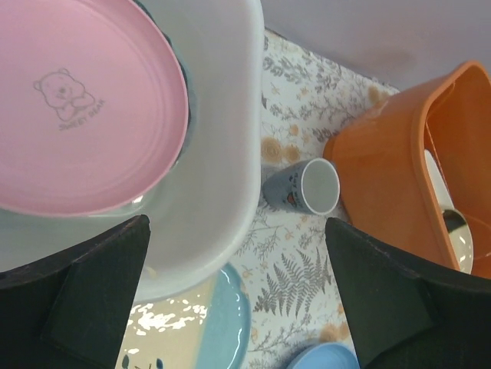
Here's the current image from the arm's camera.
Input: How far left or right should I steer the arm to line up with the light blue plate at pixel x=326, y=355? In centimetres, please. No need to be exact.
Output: Should be 14 centimetres to the right.
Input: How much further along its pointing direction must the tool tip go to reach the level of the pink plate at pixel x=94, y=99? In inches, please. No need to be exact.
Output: 5 inches or so.
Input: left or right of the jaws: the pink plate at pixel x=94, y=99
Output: Left, no doubt.
